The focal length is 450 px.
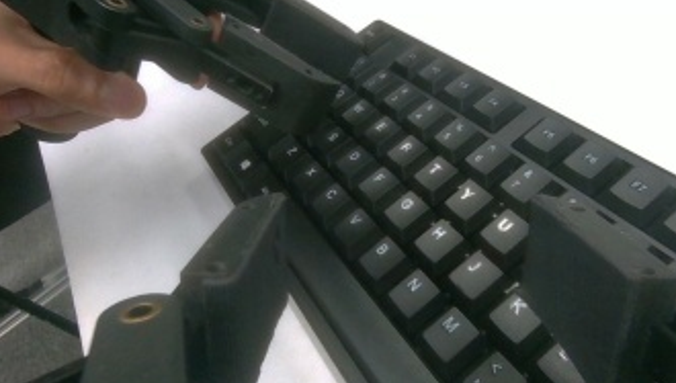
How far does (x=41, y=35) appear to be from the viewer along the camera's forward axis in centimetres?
17.2

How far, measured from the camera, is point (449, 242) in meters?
0.15

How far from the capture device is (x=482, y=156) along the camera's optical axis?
168 mm

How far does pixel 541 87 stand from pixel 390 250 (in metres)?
0.12

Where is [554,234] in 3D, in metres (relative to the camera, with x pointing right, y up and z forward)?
(0.043, -0.009, 0.086)

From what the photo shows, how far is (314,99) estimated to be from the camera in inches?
5.82

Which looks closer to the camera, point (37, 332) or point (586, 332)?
point (586, 332)

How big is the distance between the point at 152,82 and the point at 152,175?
101 mm

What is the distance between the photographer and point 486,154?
0.17m

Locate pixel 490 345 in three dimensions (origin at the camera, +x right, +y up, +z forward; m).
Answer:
(0.047, -0.047, 0.133)

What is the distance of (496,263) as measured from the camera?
145 mm

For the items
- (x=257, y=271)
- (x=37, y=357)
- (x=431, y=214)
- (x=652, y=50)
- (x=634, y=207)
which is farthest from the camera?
(x=37, y=357)

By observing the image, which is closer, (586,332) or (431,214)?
(586,332)

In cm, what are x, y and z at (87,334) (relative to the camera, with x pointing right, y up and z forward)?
(-11.7, -6.7, 21.4)

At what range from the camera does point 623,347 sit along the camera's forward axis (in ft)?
0.22

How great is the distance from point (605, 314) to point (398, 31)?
203mm

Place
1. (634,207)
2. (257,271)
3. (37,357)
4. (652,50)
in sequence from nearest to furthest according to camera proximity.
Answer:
(257,271)
(634,207)
(652,50)
(37,357)

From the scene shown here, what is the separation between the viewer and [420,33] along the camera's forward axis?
0.27 metres

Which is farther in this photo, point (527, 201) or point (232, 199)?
point (232, 199)

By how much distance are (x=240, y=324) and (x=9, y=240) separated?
64.15 inches

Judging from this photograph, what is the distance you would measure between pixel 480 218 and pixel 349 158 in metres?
0.06

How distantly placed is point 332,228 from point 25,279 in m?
1.38

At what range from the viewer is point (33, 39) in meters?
0.17
